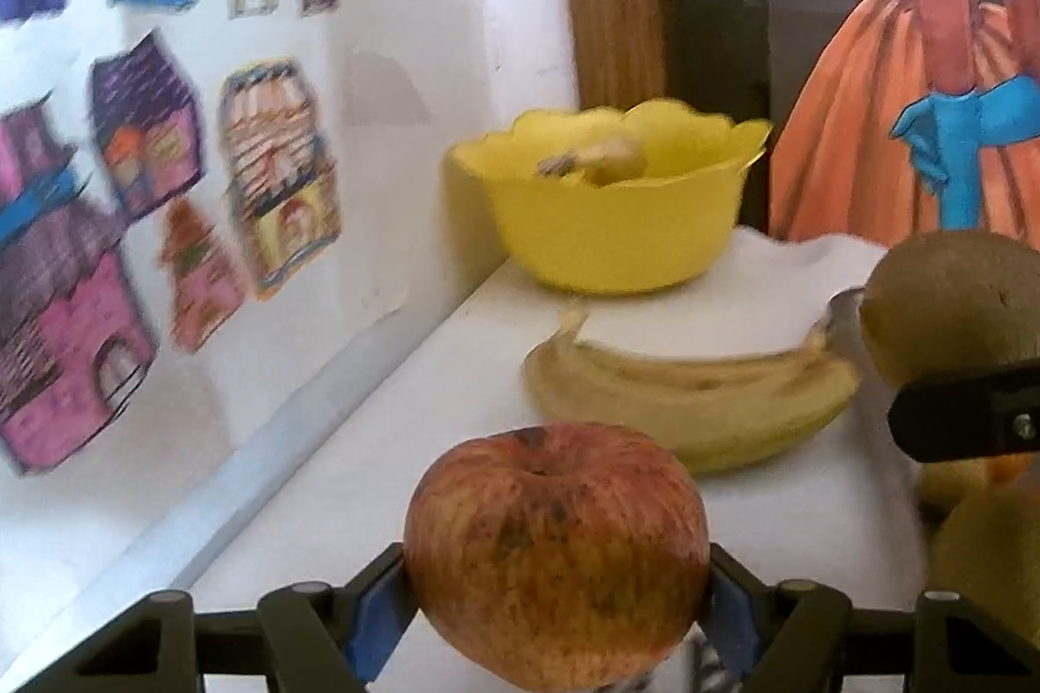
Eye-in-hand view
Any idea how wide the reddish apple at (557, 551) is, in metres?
0.059m
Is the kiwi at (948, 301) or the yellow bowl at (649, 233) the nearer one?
the kiwi
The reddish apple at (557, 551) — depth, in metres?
0.114m
